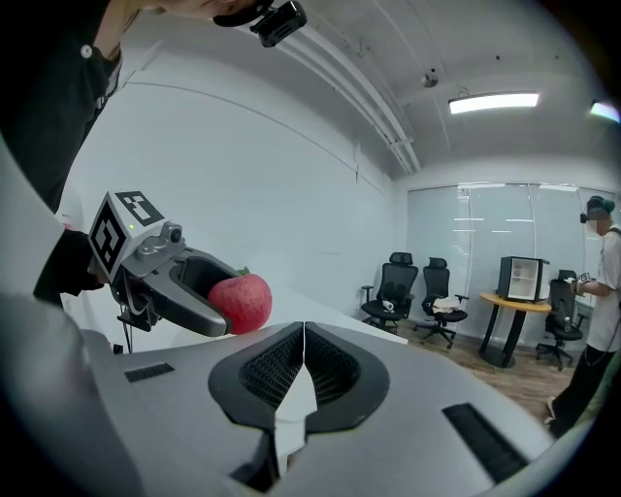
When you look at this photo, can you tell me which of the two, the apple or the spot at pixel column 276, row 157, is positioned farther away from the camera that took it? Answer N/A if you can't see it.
the spot at pixel column 276, row 157

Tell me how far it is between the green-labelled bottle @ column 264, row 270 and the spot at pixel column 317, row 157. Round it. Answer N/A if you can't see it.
N/A

